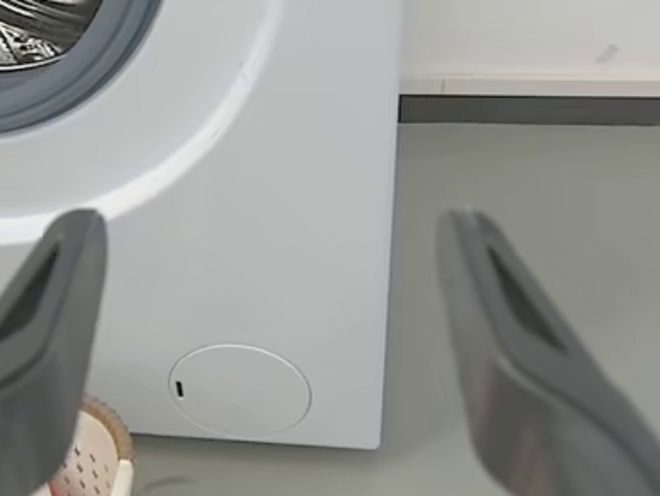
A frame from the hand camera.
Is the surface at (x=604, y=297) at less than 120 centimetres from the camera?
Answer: yes
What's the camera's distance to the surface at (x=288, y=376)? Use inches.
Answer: 26.0
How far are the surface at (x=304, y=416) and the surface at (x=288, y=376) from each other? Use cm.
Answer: 4.6
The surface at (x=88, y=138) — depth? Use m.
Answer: 0.553
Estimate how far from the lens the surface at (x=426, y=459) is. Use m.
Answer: 0.740
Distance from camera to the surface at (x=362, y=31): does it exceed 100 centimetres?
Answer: no
